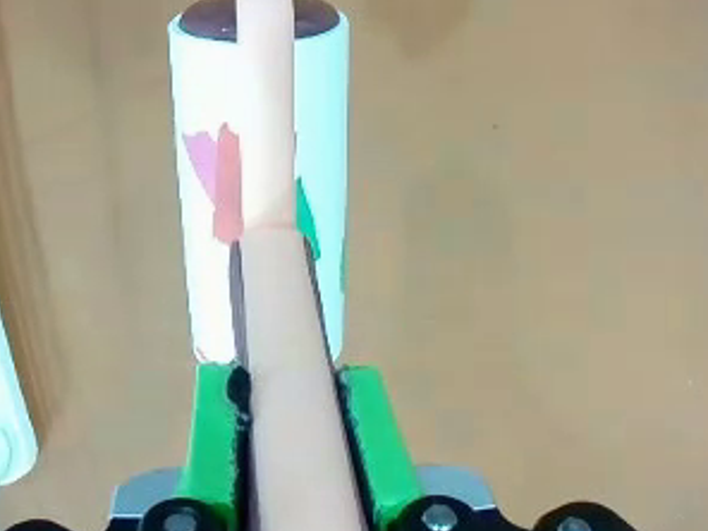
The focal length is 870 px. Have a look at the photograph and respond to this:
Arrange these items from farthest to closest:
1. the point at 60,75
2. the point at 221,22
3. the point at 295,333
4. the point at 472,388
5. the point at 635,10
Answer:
the point at 472,388 > the point at 60,75 > the point at 635,10 > the point at 221,22 > the point at 295,333

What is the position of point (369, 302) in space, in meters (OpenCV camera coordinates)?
(0.008, 0.018, 0.430)

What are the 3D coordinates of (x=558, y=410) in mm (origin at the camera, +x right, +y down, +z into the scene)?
(107, 76, 444)

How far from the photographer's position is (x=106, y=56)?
0.391 metres

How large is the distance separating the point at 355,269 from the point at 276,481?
296 mm

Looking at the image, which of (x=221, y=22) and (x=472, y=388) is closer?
(x=221, y=22)

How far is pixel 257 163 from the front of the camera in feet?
0.606

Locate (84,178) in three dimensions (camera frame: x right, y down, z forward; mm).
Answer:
(-134, -42, 418)

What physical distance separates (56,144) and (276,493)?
0.331 meters

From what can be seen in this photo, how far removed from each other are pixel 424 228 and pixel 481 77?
0.252 feet

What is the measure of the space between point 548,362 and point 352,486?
32.0 centimetres

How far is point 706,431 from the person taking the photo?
44.1cm

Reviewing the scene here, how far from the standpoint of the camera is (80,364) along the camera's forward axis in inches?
18.35

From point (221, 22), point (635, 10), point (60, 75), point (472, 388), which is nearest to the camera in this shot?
point (221, 22)

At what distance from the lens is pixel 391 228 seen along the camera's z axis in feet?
1.351

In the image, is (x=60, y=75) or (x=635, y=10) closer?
(x=635, y=10)

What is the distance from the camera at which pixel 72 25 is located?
386mm

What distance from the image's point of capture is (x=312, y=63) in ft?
0.615

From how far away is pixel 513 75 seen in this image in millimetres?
375

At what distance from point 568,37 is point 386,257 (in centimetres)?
13.4

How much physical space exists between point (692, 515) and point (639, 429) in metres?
0.075

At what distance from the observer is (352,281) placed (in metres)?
0.426

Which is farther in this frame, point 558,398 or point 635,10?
point 558,398
